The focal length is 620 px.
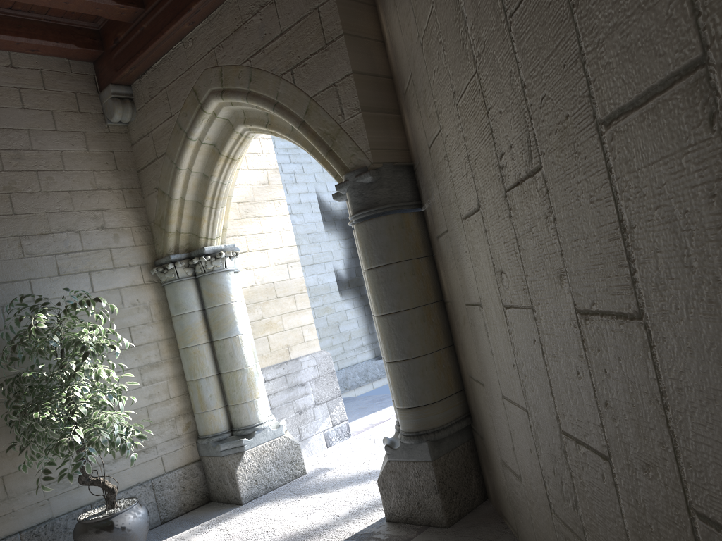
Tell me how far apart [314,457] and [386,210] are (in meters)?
2.66

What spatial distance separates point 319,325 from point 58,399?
4.89 metres

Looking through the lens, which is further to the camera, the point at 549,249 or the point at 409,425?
the point at 409,425

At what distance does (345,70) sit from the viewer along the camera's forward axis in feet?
9.76

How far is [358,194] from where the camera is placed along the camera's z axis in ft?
9.85

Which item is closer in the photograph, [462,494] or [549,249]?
[549,249]

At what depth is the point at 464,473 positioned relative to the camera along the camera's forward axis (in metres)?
3.12

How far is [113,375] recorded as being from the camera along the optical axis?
3532 mm

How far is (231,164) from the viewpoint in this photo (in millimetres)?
4049

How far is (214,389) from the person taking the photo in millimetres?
4313

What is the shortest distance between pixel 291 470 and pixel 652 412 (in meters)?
3.61

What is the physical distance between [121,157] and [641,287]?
4030mm

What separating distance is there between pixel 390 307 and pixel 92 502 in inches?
91.3

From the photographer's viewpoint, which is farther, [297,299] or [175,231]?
[297,299]

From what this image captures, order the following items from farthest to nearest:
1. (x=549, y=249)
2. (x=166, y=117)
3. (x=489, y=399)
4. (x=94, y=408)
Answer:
(x=166, y=117) → (x=94, y=408) → (x=489, y=399) → (x=549, y=249)

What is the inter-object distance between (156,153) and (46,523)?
240 cm

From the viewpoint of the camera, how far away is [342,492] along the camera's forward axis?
391cm

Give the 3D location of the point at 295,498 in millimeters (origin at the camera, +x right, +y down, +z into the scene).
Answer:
(-423, 1277, 4007)

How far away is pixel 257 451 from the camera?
14.0 ft

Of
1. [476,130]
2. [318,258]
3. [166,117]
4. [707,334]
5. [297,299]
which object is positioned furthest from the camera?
[318,258]

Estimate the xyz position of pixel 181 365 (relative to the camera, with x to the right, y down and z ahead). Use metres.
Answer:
(-1.27, 0.47, 4.41)

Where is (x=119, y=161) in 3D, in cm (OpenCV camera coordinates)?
(-167, -96, 432)

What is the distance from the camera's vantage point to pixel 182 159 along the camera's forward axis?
4010mm
